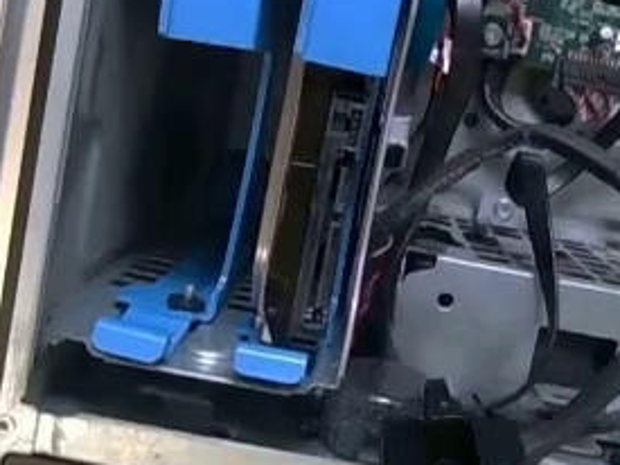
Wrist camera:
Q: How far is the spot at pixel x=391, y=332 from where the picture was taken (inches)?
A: Looks like 10.2 in.
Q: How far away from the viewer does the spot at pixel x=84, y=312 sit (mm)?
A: Somewhere near 222 mm.
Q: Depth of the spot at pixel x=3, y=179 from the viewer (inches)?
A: Roughly 14.3 in.
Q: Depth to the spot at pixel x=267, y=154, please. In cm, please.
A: About 23.3 cm from the camera.
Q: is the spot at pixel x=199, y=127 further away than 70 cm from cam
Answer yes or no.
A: No.
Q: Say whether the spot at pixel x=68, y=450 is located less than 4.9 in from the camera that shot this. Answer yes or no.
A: No.
